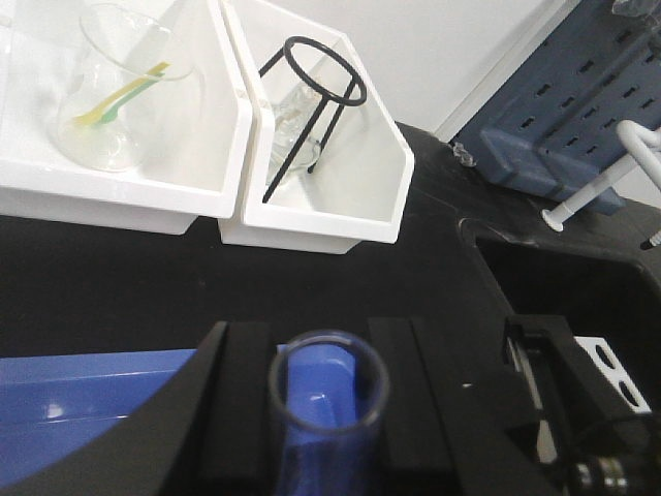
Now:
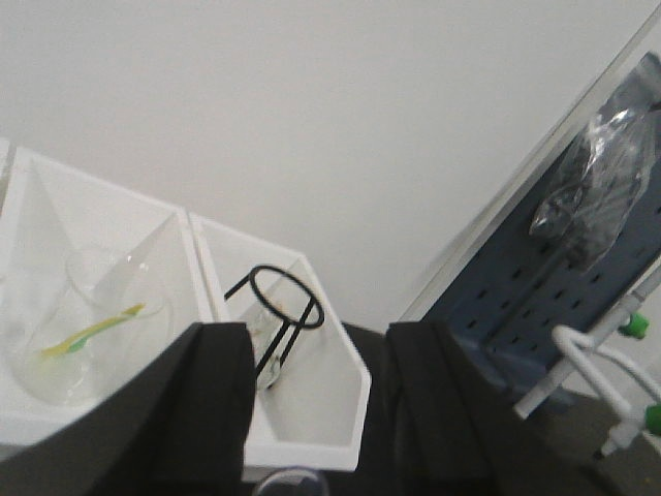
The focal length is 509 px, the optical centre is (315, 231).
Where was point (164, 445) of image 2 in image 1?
on the gripper
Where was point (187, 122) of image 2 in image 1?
out of view
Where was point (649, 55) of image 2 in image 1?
out of view
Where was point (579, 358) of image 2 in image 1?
[645, 152]
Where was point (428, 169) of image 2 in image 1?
out of view
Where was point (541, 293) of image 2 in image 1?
[610, 89]
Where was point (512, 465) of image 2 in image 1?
on the gripper
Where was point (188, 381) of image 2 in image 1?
on the gripper
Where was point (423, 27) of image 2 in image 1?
out of view
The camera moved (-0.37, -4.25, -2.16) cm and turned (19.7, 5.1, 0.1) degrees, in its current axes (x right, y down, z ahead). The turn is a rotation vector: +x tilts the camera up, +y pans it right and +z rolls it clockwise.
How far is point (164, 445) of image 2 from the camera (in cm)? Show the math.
Same point in image 1: it moves with the camera, so can't triangulate
Depth ≈ 7.8 cm
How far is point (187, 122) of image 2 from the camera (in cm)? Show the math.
Same point in image 1: out of view, so can't triangulate
Depth ≈ 52.6 cm
